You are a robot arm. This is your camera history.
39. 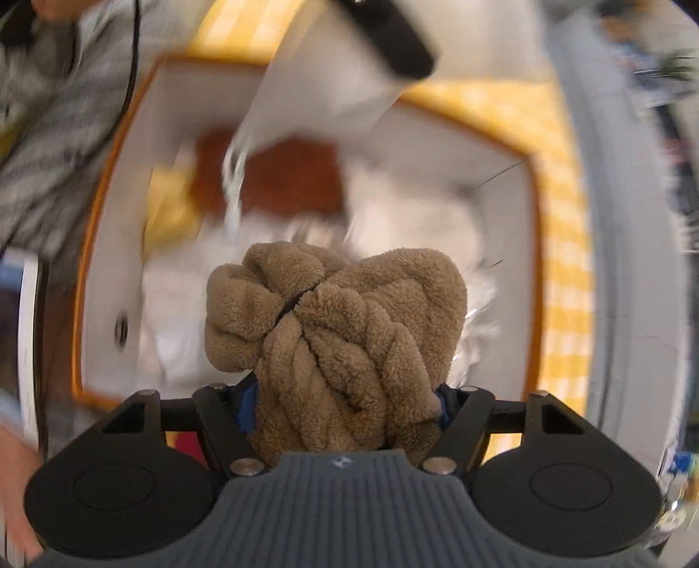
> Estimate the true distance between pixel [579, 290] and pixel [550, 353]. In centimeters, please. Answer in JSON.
{"answer_cm": 10.8}
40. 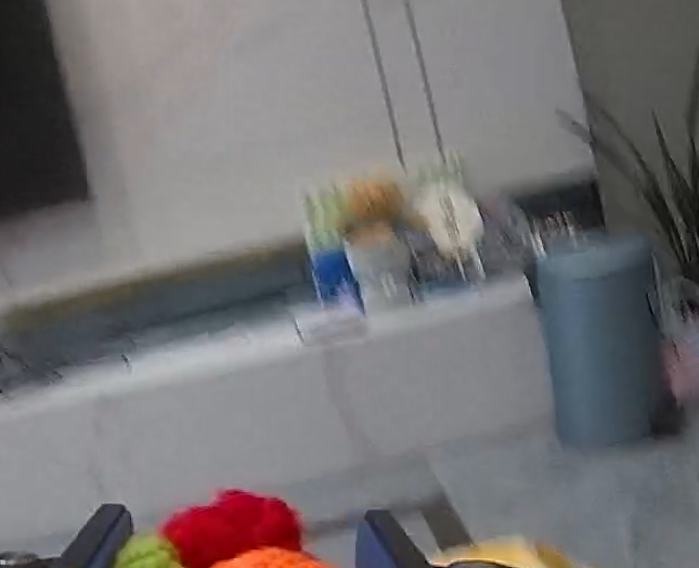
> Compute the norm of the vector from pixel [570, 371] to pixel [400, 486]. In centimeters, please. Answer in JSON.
{"answer_cm": 40.7}
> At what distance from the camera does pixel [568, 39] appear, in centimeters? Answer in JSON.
{"answer_cm": 183.7}
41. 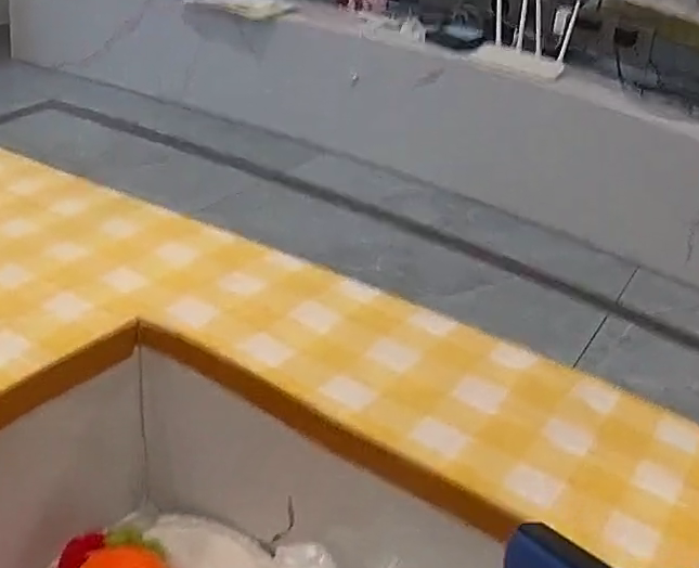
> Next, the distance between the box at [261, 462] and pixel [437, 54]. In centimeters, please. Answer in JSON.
{"answer_cm": 147.6}
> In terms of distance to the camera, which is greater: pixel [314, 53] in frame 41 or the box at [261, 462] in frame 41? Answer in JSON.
{"answer": "pixel [314, 53] in frame 41"}
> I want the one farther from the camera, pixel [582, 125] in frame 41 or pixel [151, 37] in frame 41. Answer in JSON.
{"answer": "pixel [151, 37] in frame 41"}
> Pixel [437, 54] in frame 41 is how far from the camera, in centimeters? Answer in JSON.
{"answer_cm": 165.0}
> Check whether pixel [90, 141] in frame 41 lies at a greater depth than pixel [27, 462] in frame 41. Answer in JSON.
{"answer": true}
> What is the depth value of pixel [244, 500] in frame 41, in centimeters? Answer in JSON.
{"answer_cm": 30.8}
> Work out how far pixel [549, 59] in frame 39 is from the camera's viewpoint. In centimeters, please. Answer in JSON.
{"answer_cm": 105.4}
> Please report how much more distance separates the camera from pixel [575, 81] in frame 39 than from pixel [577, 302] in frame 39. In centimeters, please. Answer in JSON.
{"answer_cm": 72.7}
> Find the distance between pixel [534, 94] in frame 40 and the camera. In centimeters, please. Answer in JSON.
{"answer_cm": 184.5}
